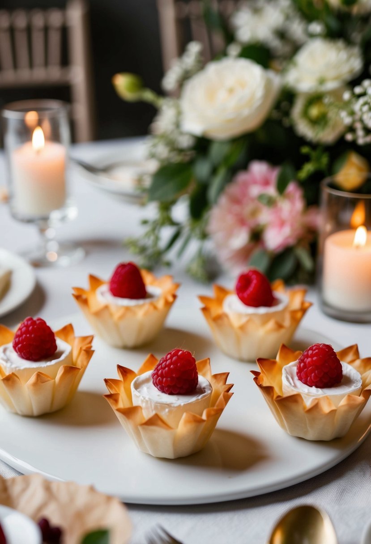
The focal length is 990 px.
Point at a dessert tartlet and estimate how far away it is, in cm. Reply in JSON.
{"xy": [169, 403], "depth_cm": 48.3}
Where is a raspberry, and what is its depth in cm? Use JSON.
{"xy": [176, 373], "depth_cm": 48.6}
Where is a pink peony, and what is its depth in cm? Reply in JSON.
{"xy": [257, 217], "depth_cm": 67.9}
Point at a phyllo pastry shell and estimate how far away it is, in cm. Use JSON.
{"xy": [155, 425], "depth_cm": 47.3}
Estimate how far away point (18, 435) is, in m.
0.505
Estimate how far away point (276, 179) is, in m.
0.667
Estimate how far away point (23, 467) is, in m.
0.483
